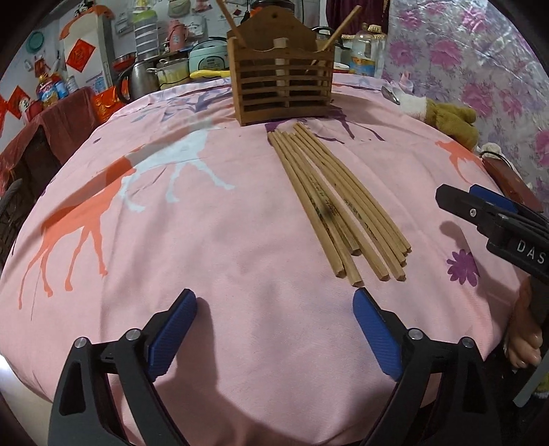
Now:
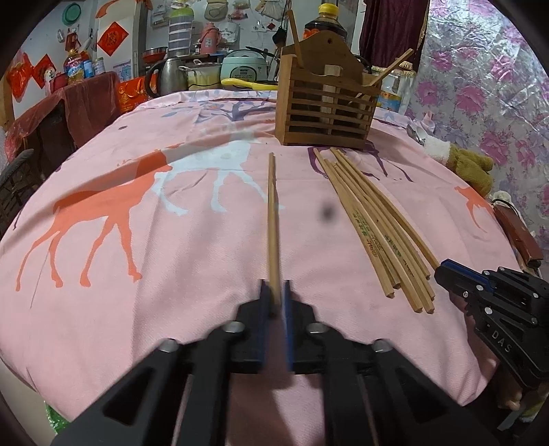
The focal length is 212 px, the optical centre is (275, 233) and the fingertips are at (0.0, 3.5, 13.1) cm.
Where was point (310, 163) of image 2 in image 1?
[266, 139]
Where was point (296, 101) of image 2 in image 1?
[246, 80]
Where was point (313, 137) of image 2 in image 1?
[270, 112]
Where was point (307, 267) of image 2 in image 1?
[253, 242]
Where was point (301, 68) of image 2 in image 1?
[243, 48]
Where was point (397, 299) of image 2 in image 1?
[356, 267]
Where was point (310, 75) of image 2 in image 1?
[254, 53]
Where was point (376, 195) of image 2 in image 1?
[332, 159]
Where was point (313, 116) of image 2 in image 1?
[267, 92]
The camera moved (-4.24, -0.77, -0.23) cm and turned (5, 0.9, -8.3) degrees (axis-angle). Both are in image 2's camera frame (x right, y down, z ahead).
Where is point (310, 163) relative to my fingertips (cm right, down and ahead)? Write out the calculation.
Match in image 1: (266, 139)
Lens distortion: small
Without the rotation = (266, 139) rotated by (-5, -0.9, 8.3) degrees = (275, 160)
Parallax in x = 275 - 310 = -35 px
Pixels from centre = 275 - 275 = 0 px
Depth = (focal length × move right - pixels from centre × move ahead) / parallax = (212 × (-4.24) - 0 × (-0.23)) / (-35) = (-898.88 - 0) / (-35) = -898.88 / (-35) = 25.7 cm
Right of the camera ≈ 4.4 cm
Down from the camera ≈ -8.9 cm
Offset = (right, down, depth) - fingertips = (4.4, -8.9, 25.7) - (0.0, 3.5, 13.1) = (4.4, -12.4, 12.6) cm
Is that point where the fingertips would close? no
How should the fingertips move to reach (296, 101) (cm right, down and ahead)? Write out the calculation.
Match in image 1: (246, 80)
Lens distortion: too large to triangulate
Depth by eye ≈ 23.9 cm
Right of the camera ≈ 2.8 cm
Down from the camera ≈ -17.5 cm
Offset = (right, down, depth) - fingertips = (2.8, -17.5, 23.9) - (0.0, 3.5, 13.1) = (2.8, -21.0, 10.8) cm
Is that point where the fingertips would close? no
